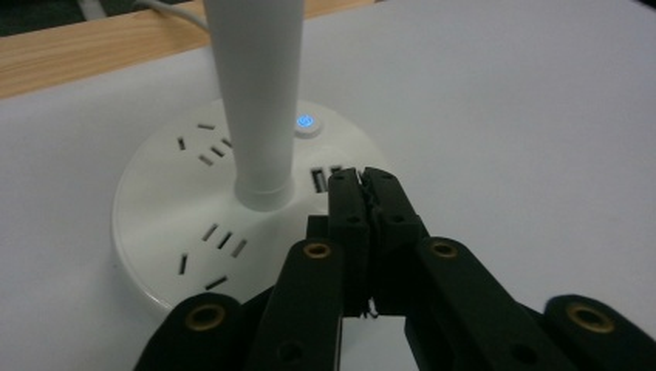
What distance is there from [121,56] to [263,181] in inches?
8.11

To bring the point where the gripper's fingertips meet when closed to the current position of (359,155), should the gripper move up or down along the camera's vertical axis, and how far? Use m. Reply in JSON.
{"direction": "up", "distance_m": 0.021}

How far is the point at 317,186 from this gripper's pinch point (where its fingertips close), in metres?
0.032

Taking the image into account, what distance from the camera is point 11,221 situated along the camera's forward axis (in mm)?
147

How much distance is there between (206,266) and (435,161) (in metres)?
0.139

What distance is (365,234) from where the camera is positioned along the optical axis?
76mm

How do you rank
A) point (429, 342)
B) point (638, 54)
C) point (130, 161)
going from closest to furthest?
point (429, 342), point (130, 161), point (638, 54)

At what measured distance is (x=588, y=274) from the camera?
6.61 inches

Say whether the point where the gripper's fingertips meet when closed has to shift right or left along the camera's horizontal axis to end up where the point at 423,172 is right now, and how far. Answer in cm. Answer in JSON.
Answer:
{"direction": "right", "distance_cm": 4.4}

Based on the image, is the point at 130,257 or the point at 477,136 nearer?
the point at 130,257

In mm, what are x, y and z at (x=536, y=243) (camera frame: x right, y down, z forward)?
(108, 30, 174)

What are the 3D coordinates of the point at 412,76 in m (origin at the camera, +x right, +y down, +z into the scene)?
(0.060, -0.079, 0.241)

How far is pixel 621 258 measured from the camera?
6.90 inches

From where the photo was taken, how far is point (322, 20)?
0.266 metres

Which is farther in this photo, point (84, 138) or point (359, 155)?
point (84, 138)

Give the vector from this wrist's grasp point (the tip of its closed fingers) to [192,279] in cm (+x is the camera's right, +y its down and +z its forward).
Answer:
(-5.6, 2.4, 0.0)

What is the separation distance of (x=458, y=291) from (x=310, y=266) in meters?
0.028

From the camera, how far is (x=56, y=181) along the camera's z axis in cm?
16.0

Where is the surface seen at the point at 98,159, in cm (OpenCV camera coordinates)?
(-11.7, -1.3, 17.0)

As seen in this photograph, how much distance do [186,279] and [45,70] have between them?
0.219 metres

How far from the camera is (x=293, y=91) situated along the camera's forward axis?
93mm

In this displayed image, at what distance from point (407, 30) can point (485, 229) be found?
182 millimetres

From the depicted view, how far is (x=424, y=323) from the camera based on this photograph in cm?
6.8

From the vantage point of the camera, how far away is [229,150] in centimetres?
14.6

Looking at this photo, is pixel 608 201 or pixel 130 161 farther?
pixel 608 201

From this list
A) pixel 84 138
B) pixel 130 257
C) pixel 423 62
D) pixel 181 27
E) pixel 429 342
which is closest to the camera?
pixel 429 342

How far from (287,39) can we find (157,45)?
235 millimetres
